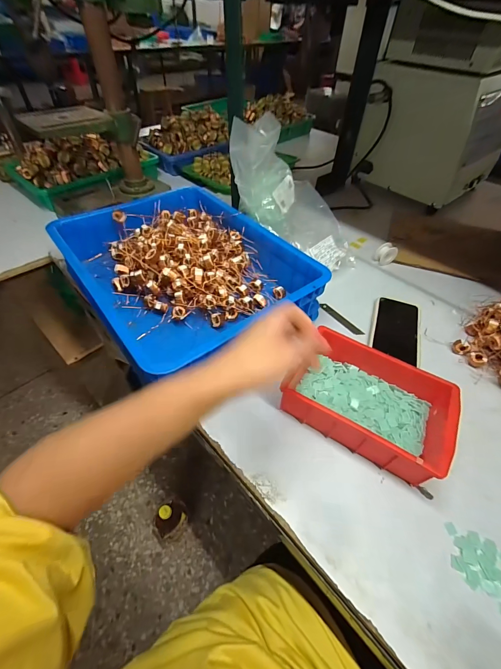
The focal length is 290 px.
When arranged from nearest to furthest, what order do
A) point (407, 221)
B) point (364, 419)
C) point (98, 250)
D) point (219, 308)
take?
point (364, 419) < point (219, 308) < point (98, 250) < point (407, 221)

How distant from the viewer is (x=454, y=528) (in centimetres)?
31.5

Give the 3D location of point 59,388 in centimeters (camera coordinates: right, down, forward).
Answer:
(-83.5, 23.4, 124.9)

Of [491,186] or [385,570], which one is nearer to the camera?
[385,570]

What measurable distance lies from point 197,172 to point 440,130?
66.3 cm

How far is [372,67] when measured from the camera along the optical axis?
71.5 centimetres

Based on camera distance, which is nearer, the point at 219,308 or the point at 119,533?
the point at 219,308

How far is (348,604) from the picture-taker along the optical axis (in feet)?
0.906

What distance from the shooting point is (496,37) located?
0.559m

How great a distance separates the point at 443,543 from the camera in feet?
1.011

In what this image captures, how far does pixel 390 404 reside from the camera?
0.403m

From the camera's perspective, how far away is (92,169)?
794 mm

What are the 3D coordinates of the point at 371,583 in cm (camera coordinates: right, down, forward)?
(12.2, 24.9, 28.6)

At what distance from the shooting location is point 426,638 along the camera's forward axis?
0.852 feet

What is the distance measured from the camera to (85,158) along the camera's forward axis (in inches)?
31.52

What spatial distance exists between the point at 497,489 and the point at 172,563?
87.2cm

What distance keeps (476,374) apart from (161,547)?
37.17 inches

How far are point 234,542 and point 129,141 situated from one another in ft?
3.779

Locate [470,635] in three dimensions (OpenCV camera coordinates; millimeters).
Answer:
(202, 276, 262)

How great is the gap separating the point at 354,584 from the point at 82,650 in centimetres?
87.3

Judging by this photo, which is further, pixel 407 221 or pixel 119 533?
pixel 119 533

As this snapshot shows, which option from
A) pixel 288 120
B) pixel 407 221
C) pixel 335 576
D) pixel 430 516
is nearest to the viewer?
pixel 335 576

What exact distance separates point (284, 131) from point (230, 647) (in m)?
1.448
